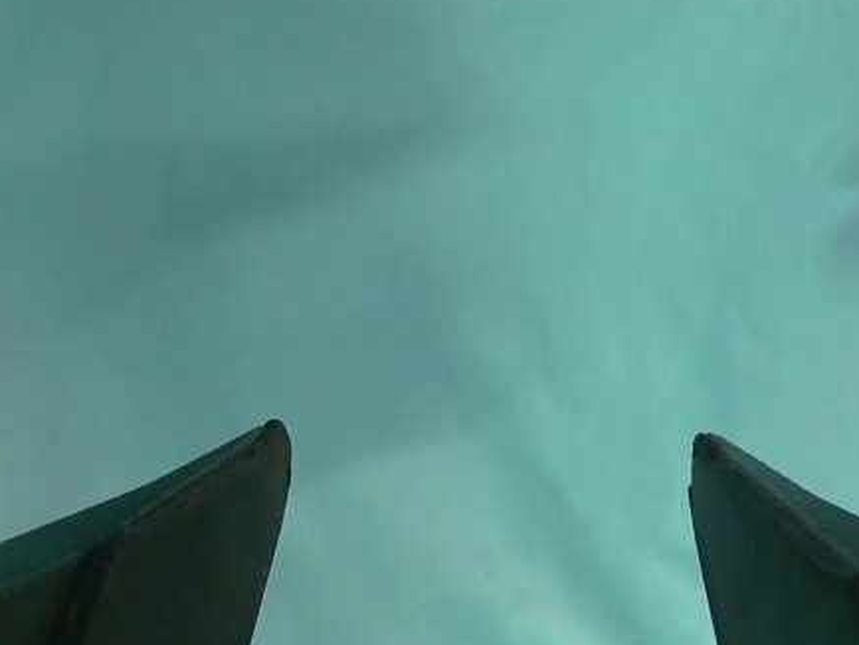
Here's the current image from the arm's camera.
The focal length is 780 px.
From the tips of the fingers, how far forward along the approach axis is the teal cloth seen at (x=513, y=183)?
12.8 centimetres.
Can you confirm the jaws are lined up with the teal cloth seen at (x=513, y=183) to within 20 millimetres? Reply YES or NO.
NO.
